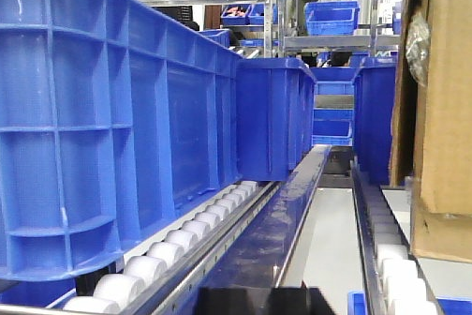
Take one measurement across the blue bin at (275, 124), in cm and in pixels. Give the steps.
Real span ≈ 15.5 cm
Endpoints: (275, 58), (275, 180)
Apparent span = 180 - 58 = 122 px
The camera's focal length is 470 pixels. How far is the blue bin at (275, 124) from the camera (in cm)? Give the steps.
Depth = focal length × real span / apparent span = 470 × 15.5 / 122 = 59.7 cm
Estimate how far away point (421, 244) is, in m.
0.325
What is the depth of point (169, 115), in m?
0.375
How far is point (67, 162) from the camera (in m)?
0.252
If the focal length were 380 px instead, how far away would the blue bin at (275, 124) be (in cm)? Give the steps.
Depth = focal length × real span / apparent span = 380 × 15.5 / 122 = 48.3 cm
